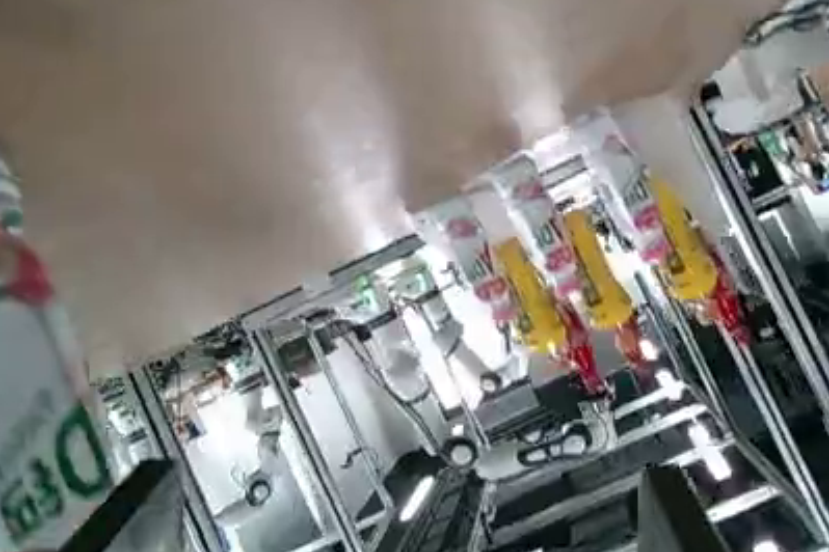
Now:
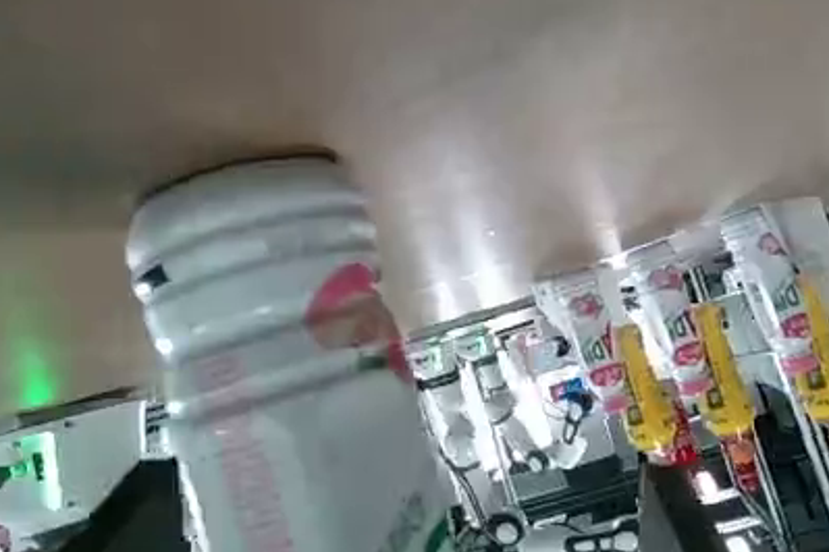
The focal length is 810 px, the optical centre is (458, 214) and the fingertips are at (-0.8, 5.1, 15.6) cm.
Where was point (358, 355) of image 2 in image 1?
out of view
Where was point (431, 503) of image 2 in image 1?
[61, 399]
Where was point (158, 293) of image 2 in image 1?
out of view
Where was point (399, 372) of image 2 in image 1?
[26, 298]
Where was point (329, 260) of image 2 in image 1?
out of view
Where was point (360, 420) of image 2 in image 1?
out of view
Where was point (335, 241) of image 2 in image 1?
out of view
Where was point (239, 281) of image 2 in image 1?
out of view
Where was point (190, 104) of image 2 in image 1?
out of view
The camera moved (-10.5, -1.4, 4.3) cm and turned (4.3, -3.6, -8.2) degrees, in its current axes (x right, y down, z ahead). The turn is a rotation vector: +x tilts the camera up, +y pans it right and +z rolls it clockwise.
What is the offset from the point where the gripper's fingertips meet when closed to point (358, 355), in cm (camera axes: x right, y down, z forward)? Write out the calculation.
In image 1: out of view, so can't triangulate
Estimated depth ~ 19.7 cm
Right of the camera = (x - centre x) * depth / focal length = (358 - 458) * 19.7 / 810 = -2.4 cm
Down from the camera = (y - centre y) * depth / focal length = (355 - 214) * 19.7 / 810 = 3.4 cm
Offset = (right, down, depth) - fingertips = (-2.4, 3.4, 19.7) - (-0.8, 5.1, 15.6) = (-1.6, -1.7, 4.1) cm
Is that point where the fingertips would close? no
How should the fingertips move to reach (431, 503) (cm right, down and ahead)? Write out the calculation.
In image 1: (61, 399)
Lens distortion: small
With the camera's turn undone = (61, 399) rotated by (-4.3, 3.6, 8.2) degrees = (90, 403)
Shift in x = 90 - 431 = -341 px
Pixels from centre = 90 - 458 = -368 px
Depth = (focal length * move right - pixels from centre * move ahead) / shift = (810 * (-10.5) - (-368) * 4.3) / (-341) = (-8505 - (-1582.4)) / (-341) = -6922.6 / (-341) = 20.3 cm
Right of the camera = (x - centre x) * depth / focal length = (431 - 458) * 20.3 / 810 = -0.7 cm
Down from the camera = (y - centre y) * depth / focal length = (503 - 214) * 20.3 / 810 = 7.2 cm
Offset = (right, down, depth) - fingertips = (-0.7, 7.2, 20.3) - (-0.8, 5.1, 15.6) = (0.1, 2.1, 4.7) cm
Is that point where the fingertips would close? no
